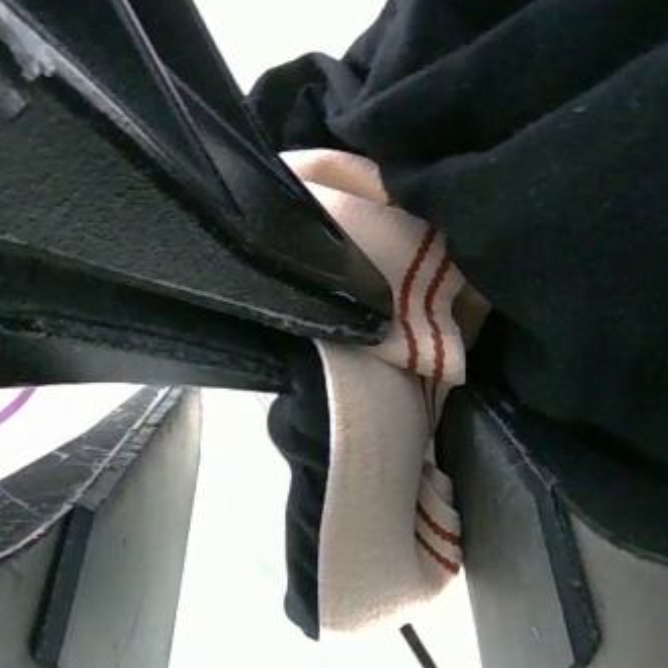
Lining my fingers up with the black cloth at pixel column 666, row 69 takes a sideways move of 0.033 m to the right.
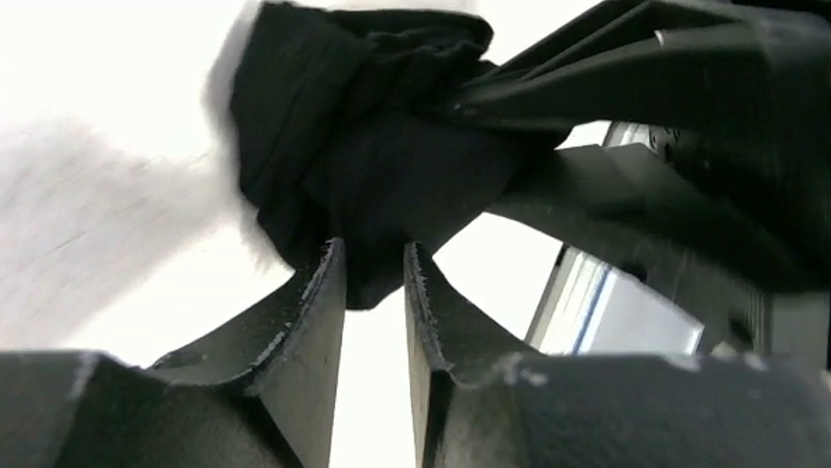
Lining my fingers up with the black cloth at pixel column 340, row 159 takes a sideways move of 0.011 m to the left.
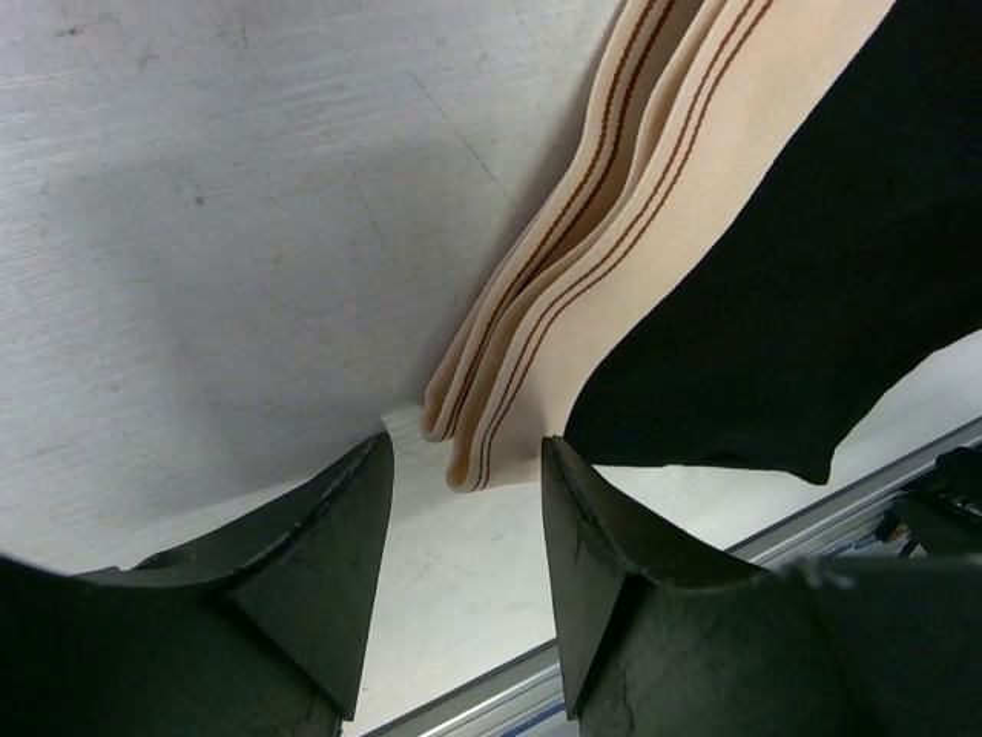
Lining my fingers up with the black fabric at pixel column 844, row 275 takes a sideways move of 0.116 m to the right.
